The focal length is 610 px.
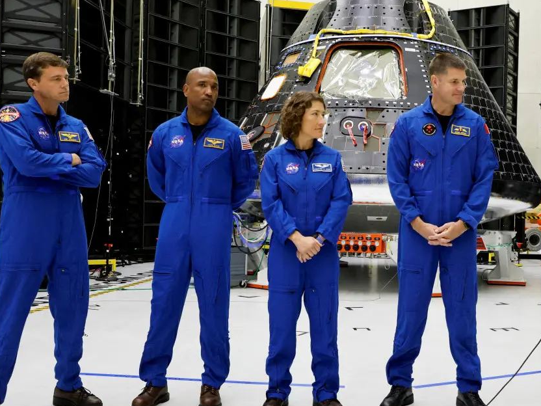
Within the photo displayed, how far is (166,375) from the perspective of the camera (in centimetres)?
369

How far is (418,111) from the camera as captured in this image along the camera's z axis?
317cm

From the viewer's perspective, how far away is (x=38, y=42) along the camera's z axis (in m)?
7.42

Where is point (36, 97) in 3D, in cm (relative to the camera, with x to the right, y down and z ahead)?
(-115, -52, 311)

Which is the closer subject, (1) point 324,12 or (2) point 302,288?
(2) point 302,288

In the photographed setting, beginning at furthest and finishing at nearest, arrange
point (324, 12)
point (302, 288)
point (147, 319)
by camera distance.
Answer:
point (324, 12) > point (147, 319) > point (302, 288)

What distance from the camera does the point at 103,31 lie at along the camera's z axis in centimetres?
933

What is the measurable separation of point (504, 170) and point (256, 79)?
6432 millimetres

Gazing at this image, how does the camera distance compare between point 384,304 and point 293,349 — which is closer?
point 293,349

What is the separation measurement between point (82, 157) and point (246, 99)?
8511 millimetres

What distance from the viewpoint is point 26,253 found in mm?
2952

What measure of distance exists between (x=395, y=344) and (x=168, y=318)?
1.17 meters

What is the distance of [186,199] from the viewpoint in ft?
10.1

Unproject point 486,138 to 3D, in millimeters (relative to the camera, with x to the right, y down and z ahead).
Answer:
(1133, -338, 3112)

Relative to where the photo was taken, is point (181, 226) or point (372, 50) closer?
point (181, 226)

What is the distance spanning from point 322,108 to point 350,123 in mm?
2923

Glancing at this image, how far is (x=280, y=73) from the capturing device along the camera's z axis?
6.88 m

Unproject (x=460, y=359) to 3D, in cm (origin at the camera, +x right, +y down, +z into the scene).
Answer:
(96, 79, 298)

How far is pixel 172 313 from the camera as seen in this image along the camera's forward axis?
10.2 feet

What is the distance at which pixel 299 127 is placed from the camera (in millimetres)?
3054

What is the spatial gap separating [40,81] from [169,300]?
1.24 m

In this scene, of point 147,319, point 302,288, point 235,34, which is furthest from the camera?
point 235,34

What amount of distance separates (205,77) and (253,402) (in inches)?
66.7
